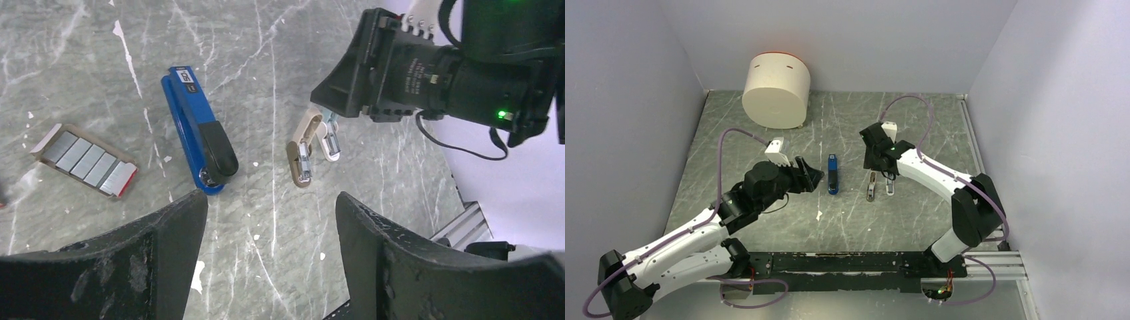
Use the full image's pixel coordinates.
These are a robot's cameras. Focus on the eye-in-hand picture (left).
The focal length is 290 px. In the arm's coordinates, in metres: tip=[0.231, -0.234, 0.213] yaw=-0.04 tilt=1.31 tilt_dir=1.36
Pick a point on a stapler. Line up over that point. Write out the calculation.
Stapler: at (199, 140)
Spot straight below the gripper: (174, 233)
Offset right in the picture ≈ 0.001 m
Offset up in the picture ≈ 0.092 m
Picture right, in the arm's axes = (cos(yaw), sin(yaw)) = (cos(-0.04), sin(-0.04)) = (0.999, -0.040)
Picture up, in the arm's axes = (-sin(yaw), cos(yaw)) = (0.040, 0.999)
Move = offset right × picture right + offset up × picture up = 0.001 × (0.999, -0.040) + 0.092 × (0.040, 0.999) = (0.005, 0.092) m
New position = tip + move = (0.231, -0.234) + (0.005, 0.092) = (0.236, -0.142) m
Length of the move = √(0.005² + 0.092²) = 0.092 m
Lined up before moving (within 0.02 m)? 0.092 ≥ 0.02, so no
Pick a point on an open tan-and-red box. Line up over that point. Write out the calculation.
Open tan-and-red box: at (82, 160)
Spot straight below the gripper: (174, 233)
Offset right in the picture ≈ -0.097 m
Offset up in the picture ≈ 0.060 m
Picture right, in the arm's axes = (cos(yaw), sin(yaw)) = (cos(-0.04), sin(-0.04)) = (0.999, -0.040)
Picture up, in the arm's axes = (-sin(yaw), cos(yaw)) = (0.040, 0.999)
Move = offset right × picture right + offset up × picture up = -0.097 × (0.999, -0.040) + 0.060 × (0.040, 0.999) = (-0.095, 0.064) m
New position = tip + move = (0.231, -0.234) + (-0.095, 0.064) = (0.136, -0.170) m
Length of the move = √((-0.095)² + 0.064²) = 0.115 m
Lined up before moving (within 0.02 m)? 0.115 ≥ 0.02, so no
